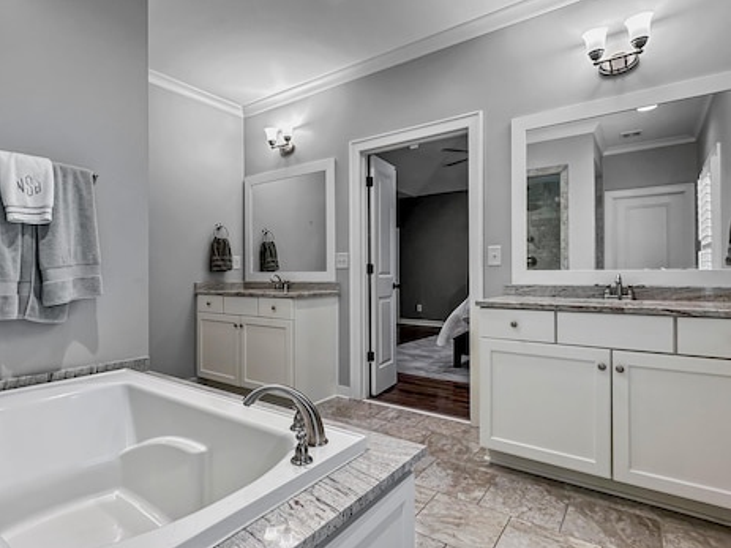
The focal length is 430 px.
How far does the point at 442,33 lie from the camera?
9.06ft

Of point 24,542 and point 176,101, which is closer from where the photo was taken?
point 24,542

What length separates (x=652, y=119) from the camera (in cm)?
222

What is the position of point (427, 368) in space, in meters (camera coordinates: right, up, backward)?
(0.60, -0.94, -4.28)

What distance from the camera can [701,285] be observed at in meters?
2.08

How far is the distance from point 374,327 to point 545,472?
5.18 feet

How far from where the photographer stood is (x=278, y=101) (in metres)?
3.67

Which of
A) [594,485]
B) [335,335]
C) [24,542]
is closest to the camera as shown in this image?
[24,542]

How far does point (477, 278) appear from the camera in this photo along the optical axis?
270 cm

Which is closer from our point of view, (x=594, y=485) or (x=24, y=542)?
(x=24, y=542)

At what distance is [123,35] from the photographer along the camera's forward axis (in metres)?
2.02

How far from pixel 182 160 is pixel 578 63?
114 inches

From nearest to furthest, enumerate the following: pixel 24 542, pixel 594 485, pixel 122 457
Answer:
pixel 24 542 < pixel 122 457 < pixel 594 485

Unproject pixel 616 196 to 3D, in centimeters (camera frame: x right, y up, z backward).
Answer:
(135, 42, -235)

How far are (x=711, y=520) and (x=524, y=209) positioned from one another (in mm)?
1618

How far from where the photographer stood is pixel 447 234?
718cm

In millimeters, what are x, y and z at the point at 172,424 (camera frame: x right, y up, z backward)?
(-706, -547, -1548)

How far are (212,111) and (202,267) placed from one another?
1.37 meters

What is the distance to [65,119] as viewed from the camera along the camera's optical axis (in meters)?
1.81

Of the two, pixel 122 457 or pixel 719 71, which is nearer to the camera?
pixel 122 457

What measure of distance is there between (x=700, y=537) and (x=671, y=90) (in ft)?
6.43

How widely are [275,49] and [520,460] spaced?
2.95 metres

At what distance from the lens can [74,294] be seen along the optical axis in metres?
1.78
